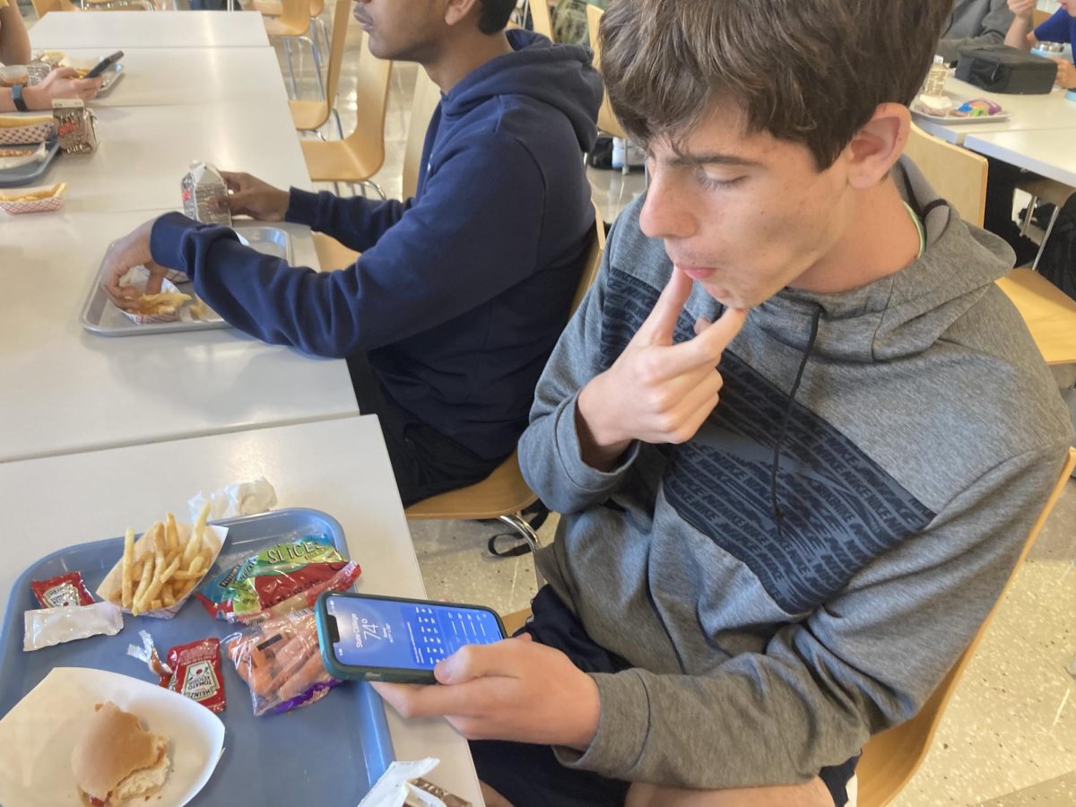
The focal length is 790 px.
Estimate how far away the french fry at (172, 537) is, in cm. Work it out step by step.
Edges: (170, 512), (171, 560)
True span ≈ 4.4 cm
Span in pixels = √((171 - 170)² + (560 - 512)²) = 48 px
Depth = focal length · true span / span in pixels = 790 · 4.4 / 48 = 72.4 cm
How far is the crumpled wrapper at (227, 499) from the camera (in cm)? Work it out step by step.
Edges: (188, 510), (276, 493)
True span ≈ 8.9 cm
Span in pixels = √((276 - 188)² + (510 - 493)²) = 90 px
Depth = focal length · true span / span in pixels = 790 · 8.9 / 90 = 78.1 cm
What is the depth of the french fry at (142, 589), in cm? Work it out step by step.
Edges: (152, 558), (137, 615)
True span ≈ 5.1 cm
Span in pixels = √((152 - 137)² + (615 - 558)²) = 59 px
Depth = focal length · true span / span in pixels = 790 · 5.1 / 59 = 68.3 cm
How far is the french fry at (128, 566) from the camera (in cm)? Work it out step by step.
Edges: (129, 529), (125, 609)
True span ≈ 7.0 cm
Span in pixels = √((129 - 125)² + (609 - 529)²) = 80 px
Depth = focal length · true span / span in pixels = 790 · 7.0 / 80 = 69.1 cm
